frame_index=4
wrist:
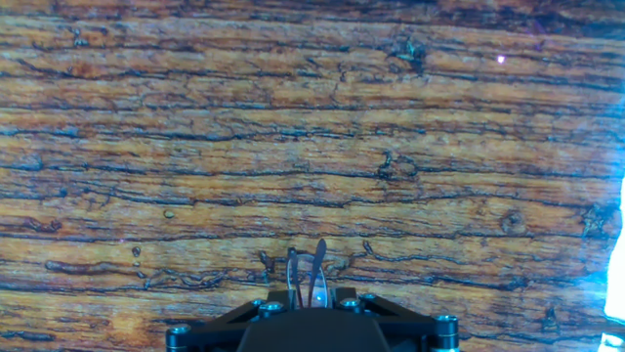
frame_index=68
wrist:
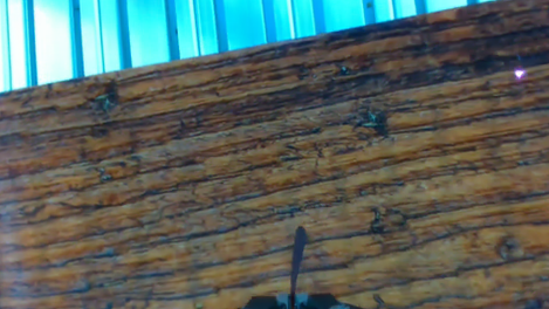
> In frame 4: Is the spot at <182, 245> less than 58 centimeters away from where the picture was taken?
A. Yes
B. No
A
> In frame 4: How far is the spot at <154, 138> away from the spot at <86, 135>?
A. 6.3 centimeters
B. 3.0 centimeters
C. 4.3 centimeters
C
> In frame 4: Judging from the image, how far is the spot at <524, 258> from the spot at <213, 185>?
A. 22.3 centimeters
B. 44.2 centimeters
A
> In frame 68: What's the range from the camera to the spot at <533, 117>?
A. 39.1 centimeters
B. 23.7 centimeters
A
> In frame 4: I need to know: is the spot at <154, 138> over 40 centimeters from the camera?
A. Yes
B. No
B
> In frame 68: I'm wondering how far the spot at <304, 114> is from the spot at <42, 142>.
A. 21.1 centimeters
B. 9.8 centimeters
A
